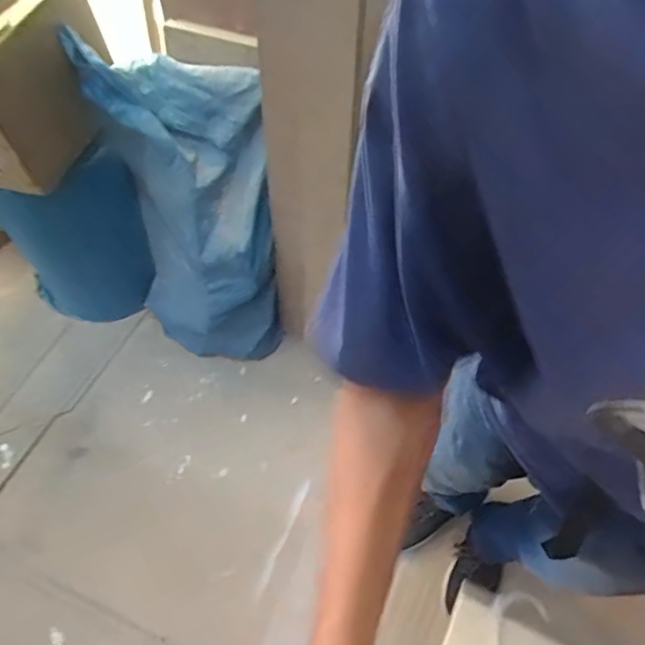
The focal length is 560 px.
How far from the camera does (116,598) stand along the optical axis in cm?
120.2

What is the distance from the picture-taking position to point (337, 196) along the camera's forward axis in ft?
3.849

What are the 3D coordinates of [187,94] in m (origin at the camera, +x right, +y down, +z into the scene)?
(-0.236, -0.399, 0.989)

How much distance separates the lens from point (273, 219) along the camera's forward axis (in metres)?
1.133

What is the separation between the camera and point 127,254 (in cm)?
116.2

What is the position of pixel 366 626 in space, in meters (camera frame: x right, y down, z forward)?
(0.026, 0.177, 0.329)

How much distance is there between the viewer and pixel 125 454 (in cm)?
133.3

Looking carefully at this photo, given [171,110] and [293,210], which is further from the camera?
[293,210]

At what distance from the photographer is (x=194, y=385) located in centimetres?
141.3

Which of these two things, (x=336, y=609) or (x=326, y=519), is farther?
(x=326, y=519)

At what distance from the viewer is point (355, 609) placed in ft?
1.079

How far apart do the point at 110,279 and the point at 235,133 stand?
1.449 ft

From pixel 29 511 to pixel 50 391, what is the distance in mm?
271

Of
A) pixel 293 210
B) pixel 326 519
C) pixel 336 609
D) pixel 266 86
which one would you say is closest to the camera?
pixel 336 609

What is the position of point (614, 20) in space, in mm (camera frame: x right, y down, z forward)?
(79, -82, 153)

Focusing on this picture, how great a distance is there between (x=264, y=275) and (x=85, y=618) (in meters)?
0.805

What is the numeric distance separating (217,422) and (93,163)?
27.10 inches

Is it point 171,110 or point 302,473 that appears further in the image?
point 302,473

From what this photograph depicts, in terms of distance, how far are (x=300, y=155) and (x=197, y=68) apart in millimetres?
228

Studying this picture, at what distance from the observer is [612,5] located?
15.2 centimetres

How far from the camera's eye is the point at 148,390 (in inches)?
55.23

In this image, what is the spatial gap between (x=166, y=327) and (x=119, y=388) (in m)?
0.188

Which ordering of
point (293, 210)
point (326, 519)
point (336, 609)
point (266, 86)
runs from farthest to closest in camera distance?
point (326, 519), point (293, 210), point (266, 86), point (336, 609)
